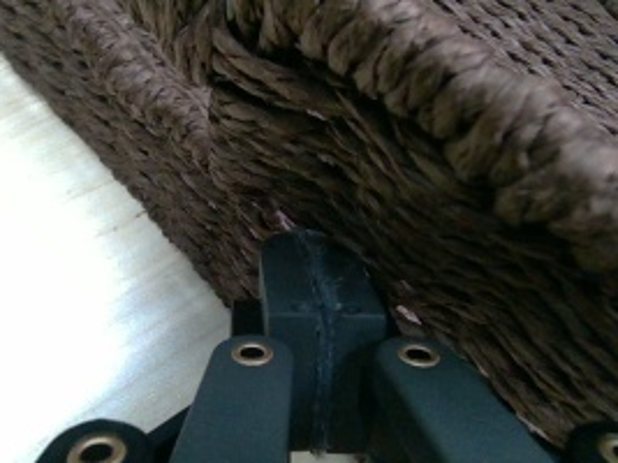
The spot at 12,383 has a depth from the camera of 13.4 cm.
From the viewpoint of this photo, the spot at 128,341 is 14.6 cm away.
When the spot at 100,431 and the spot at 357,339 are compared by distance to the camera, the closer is the spot at 100,431.
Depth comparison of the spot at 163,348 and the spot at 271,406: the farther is the spot at 163,348.
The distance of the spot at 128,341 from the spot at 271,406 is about 10.0 cm.
